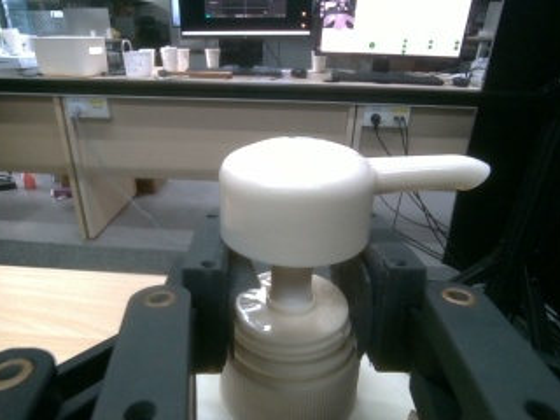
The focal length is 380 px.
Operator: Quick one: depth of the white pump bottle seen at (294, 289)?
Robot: approx. 0.08 m
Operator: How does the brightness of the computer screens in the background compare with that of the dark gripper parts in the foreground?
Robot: The screens are considerably brighter than the dark gripper parts.
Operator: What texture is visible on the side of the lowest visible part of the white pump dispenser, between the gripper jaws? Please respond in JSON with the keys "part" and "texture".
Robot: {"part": "collar", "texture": "fine vertical ridges"}
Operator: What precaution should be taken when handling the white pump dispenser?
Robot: One should avoid pressing down on the pump head, as this could dispense any contents.
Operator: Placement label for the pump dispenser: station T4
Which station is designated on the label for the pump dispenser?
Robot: Station T4
